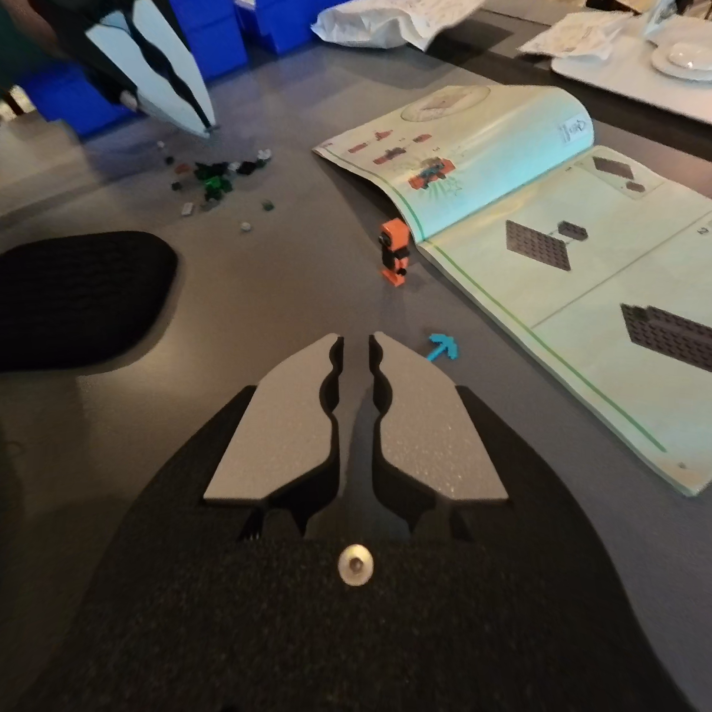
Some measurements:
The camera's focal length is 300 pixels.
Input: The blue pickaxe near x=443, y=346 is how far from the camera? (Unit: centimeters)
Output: 18.1 cm
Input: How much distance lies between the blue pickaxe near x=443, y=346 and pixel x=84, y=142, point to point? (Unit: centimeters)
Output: 55.7 cm
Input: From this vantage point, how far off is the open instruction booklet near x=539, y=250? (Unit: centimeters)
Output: 20.4 cm
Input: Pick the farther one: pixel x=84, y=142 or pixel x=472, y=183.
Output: pixel x=84, y=142
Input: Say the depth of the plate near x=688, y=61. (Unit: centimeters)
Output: 27.3 cm
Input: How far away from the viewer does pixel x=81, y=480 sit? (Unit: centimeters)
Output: 17.7 cm
